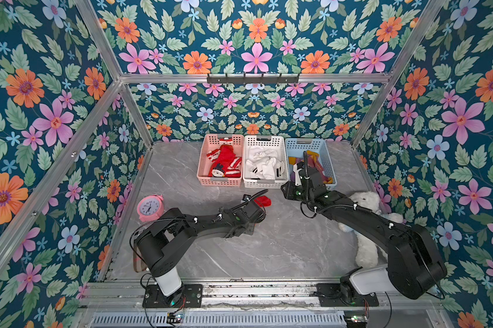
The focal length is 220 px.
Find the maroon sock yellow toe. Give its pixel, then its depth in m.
(312, 157), 1.072 m
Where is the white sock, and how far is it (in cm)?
(263, 163), 105.1 cm
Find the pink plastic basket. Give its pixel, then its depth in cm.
(220, 164), 106.0 cm
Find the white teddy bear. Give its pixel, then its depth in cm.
(368, 252), 79.2 cm
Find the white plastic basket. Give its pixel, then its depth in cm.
(265, 158), 108.9 cm
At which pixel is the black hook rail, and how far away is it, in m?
(281, 79), 0.919 m
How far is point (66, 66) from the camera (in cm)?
69.2
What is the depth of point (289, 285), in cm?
78.4
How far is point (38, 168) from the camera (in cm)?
60.3
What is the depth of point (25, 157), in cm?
56.7
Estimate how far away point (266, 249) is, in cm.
86.4
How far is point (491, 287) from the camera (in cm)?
59.5
